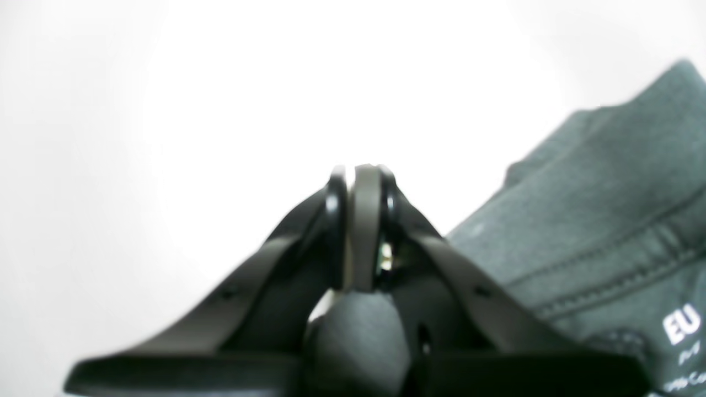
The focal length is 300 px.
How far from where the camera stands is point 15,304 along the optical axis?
0.133 m

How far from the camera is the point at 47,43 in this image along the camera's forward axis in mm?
146

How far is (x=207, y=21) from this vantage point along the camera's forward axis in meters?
0.129

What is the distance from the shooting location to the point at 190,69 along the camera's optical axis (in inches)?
5.04

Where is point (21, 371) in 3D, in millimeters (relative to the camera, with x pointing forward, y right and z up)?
(129, -150, -76)

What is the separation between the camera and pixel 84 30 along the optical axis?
0.468 feet

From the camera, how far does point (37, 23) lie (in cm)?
15.0

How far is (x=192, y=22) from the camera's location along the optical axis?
0.130 m

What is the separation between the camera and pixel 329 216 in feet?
0.307

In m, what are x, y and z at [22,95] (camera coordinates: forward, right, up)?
(0.145, -0.168, 0.053)
